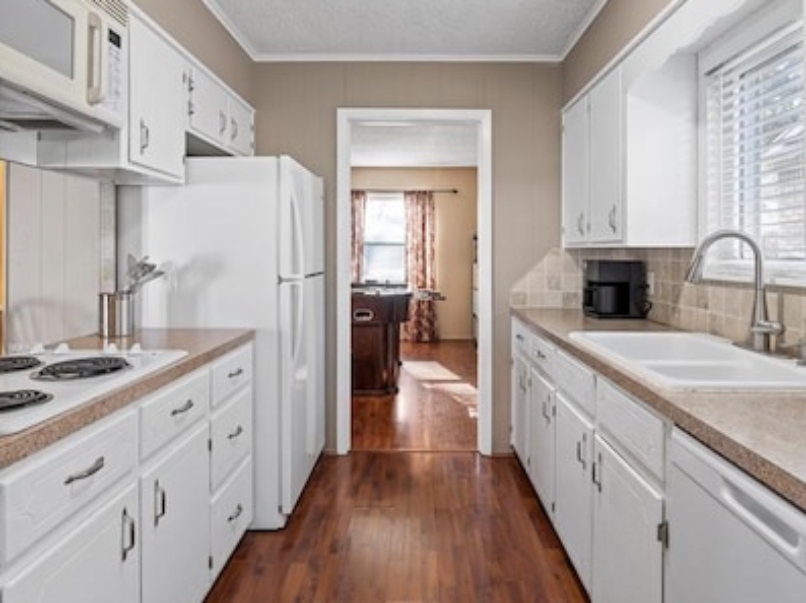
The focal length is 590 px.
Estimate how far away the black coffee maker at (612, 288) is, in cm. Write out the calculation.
Edge pixels: (582, 288), (649, 288)
True span ~ 33.6 cm
Span in the image = 649 - 582 = 67 px
Distance from the camera = focal length * true span / span in the image = 590 * 33.6 / 67 = 295.9 cm
